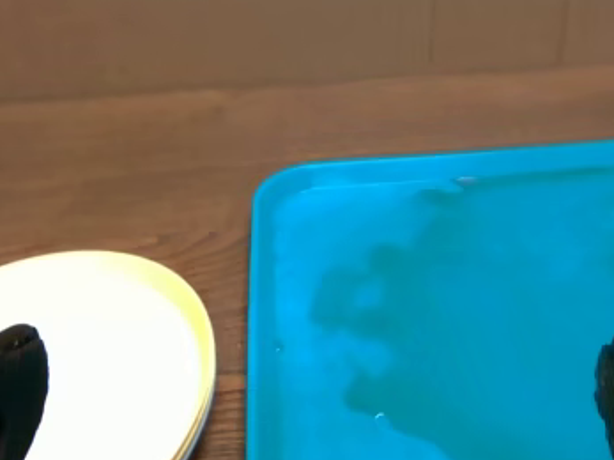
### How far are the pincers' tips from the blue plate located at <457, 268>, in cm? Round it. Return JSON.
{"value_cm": 27}

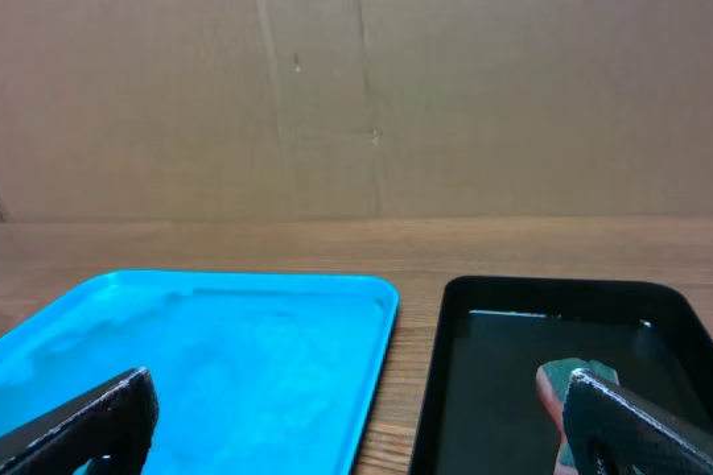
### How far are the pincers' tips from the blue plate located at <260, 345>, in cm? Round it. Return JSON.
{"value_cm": 34}

